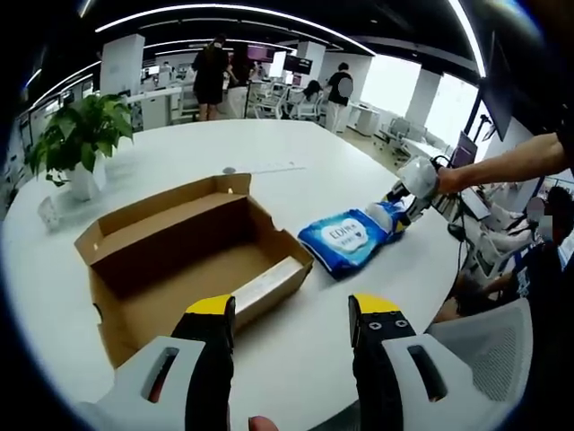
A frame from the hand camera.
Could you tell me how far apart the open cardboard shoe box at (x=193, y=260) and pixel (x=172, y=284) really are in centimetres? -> Roughly 5.7 cm.
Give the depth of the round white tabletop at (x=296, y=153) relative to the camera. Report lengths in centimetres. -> 70.2 cm from the camera.
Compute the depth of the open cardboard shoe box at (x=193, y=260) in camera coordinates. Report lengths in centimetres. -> Its depth is about 28.4 cm.
